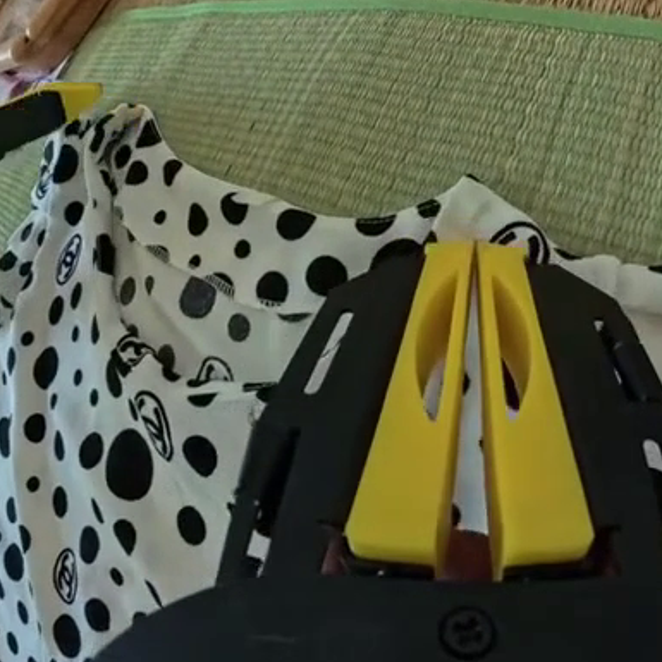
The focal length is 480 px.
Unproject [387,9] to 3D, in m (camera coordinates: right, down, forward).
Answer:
(0.024, -0.189, 0.243)

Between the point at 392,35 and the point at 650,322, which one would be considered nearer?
the point at 650,322

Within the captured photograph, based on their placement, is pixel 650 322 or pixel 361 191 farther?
pixel 361 191

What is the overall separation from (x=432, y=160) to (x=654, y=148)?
0.103 meters

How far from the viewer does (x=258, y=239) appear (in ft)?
0.801

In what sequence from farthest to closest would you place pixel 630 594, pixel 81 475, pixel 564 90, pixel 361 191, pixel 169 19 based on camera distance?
pixel 169 19 > pixel 81 475 > pixel 361 191 > pixel 564 90 > pixel 630 594

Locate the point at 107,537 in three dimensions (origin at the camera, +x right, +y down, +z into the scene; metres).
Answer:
(-0.140, 0.124, 0.272)

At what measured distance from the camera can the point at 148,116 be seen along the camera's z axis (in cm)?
32.8

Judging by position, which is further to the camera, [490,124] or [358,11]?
[358,11]

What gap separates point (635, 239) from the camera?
6.30 inches

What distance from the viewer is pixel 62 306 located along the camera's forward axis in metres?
0.333

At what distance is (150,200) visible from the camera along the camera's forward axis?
0.305m

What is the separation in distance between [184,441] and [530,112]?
23.0 cm

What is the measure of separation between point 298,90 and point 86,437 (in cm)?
24.9

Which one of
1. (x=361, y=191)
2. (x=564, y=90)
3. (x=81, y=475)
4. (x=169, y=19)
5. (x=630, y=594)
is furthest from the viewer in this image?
(x=169, y=19)

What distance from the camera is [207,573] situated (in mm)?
235

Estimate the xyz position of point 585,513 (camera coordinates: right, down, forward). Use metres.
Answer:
(0.034, 0.027, 0.060)

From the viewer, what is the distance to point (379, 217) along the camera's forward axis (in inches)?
8.23

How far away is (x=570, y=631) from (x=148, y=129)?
0.368m

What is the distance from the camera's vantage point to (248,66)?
295 mm

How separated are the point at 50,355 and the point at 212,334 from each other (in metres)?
0.168

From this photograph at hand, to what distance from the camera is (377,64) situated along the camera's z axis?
23.8cm

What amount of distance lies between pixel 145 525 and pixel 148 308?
0.122 m
